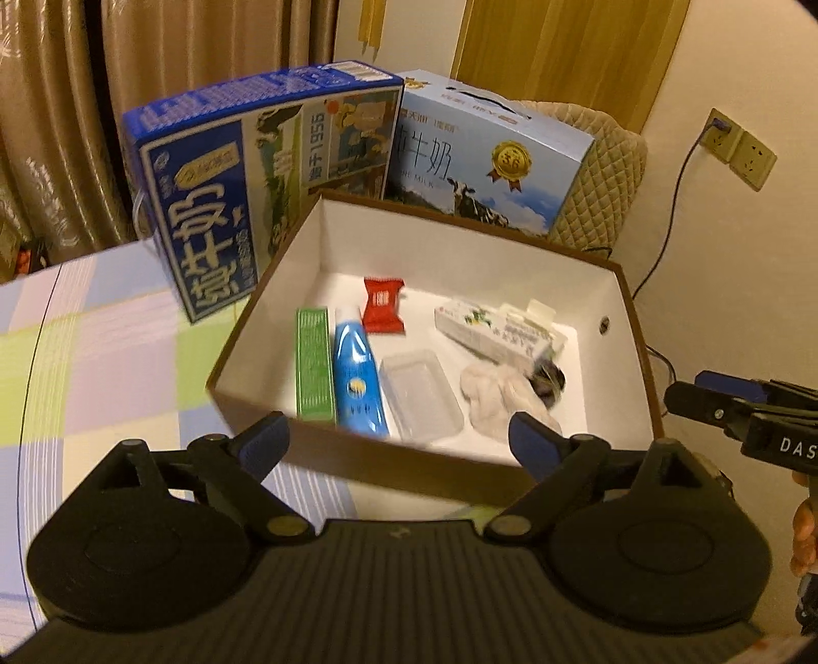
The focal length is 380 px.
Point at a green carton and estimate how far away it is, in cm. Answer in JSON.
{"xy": [313, 358], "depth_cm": 31.7}
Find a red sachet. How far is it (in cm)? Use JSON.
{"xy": [384, 305], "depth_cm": 40.8}
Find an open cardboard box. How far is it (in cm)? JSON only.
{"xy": [632, 327], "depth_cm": 32.7}
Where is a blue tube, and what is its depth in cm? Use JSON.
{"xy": [358, 381], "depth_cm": 35.7}
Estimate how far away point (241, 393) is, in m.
0.273
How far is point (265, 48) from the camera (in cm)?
91.7
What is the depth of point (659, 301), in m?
0.728
